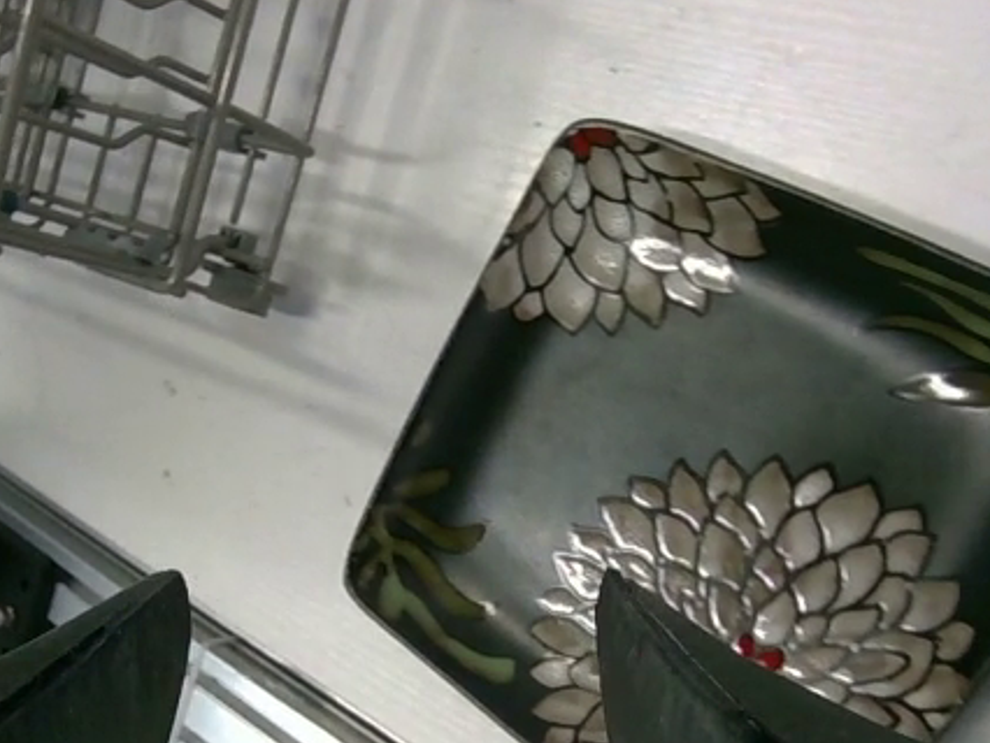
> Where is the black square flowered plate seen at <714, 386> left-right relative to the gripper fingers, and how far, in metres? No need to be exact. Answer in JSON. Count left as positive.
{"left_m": -0.10}
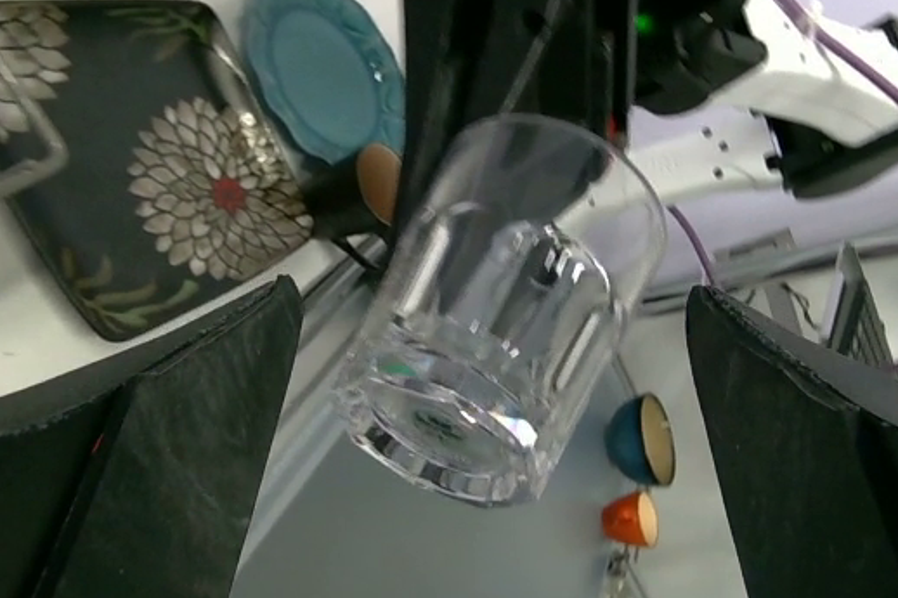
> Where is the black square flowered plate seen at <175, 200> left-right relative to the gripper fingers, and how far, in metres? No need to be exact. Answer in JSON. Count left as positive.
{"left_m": 0.22}
